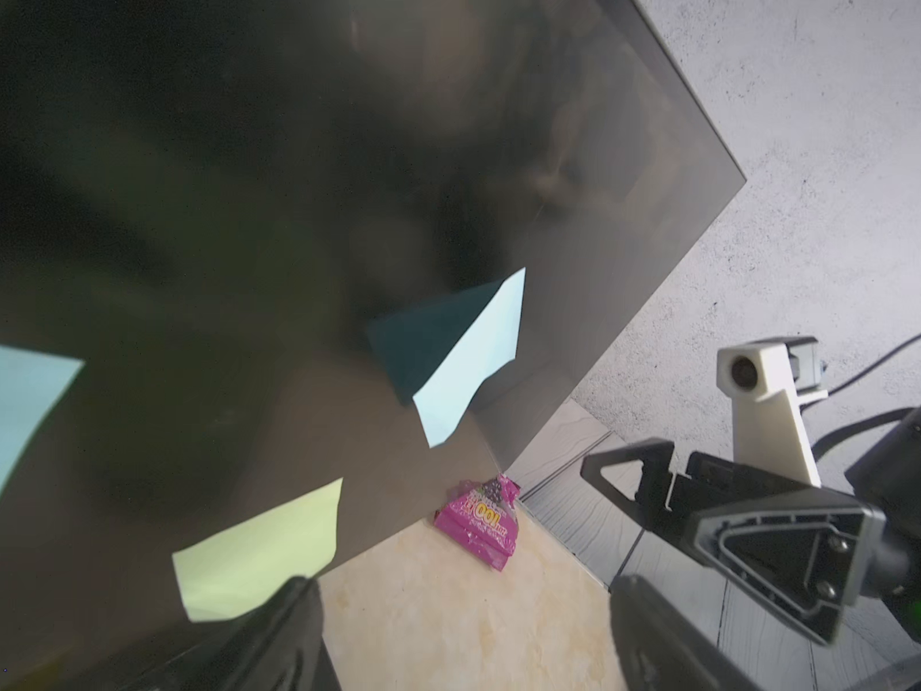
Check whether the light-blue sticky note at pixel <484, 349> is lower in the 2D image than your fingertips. No
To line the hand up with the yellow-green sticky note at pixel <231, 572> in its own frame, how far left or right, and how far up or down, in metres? Left by 0.107 metres, down by 0.085 metres
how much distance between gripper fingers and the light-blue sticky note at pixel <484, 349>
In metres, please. 0.123 metres
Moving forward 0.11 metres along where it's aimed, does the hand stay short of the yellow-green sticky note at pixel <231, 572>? No
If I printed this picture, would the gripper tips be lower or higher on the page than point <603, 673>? Higher
